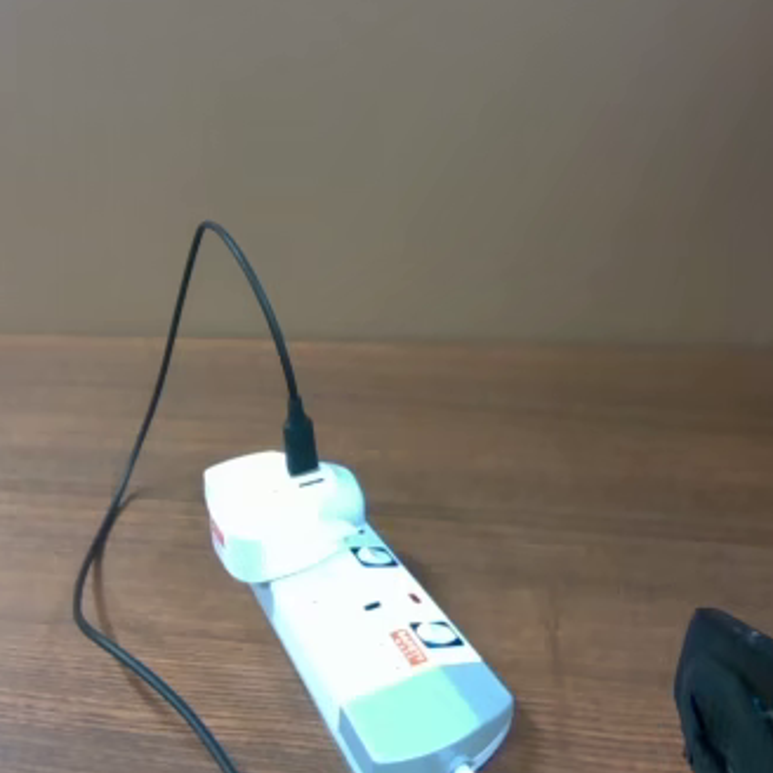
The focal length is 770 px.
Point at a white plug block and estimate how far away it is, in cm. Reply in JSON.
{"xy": [283, 517], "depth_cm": 33.6}
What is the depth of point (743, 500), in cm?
43.2
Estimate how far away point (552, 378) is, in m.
0.576
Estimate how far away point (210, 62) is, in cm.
56.7
